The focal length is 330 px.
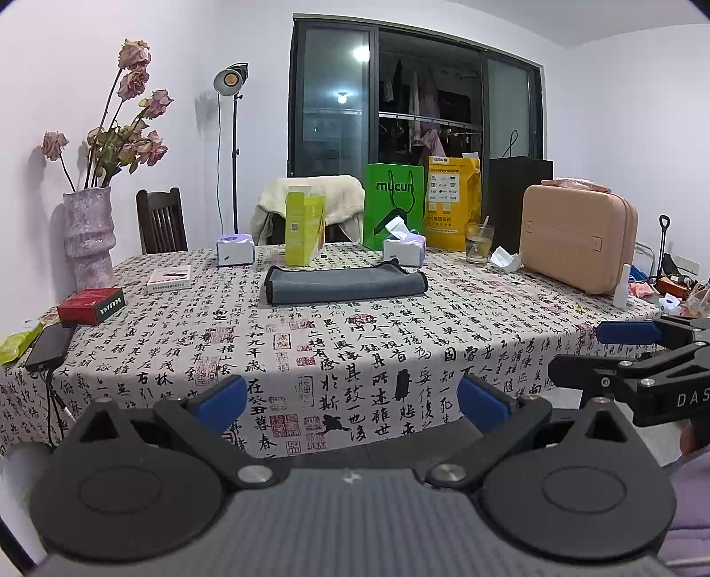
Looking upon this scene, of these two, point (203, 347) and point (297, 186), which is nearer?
point (203, 347)

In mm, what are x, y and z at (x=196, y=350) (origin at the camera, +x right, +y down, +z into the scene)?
(-202, 71, 393)

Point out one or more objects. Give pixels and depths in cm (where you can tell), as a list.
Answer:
- yellow-green carton (304,231): 78.2 cm
- tan case (576,242): 62.7 cm
- glass (478,243)
- grey towel (344,284): 57.9 cm
- calligraphy-print cloth (355,346): 41.8 cm
- vase (86,235): 53.6 cm

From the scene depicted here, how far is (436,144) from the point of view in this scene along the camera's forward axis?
292.4 centimetres

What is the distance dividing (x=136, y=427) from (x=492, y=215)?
3.746ft

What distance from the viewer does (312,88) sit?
215.3cm

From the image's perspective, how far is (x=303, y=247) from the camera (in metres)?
0.794

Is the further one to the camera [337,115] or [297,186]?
[337,115]

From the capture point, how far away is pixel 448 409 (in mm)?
426

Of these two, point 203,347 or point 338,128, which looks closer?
point 203,347

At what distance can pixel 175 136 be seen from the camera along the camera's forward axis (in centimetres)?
135.9

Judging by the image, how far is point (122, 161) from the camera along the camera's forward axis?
0.563m

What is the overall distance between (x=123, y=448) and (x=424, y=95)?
4.005 m

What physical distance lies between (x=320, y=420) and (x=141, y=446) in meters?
0.348

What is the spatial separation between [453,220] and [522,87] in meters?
2.565

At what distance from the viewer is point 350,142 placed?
7.815 feet

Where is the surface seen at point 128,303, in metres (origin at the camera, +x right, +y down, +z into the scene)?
(-0.436, 0.016, 0.538)

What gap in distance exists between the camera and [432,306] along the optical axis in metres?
0.559
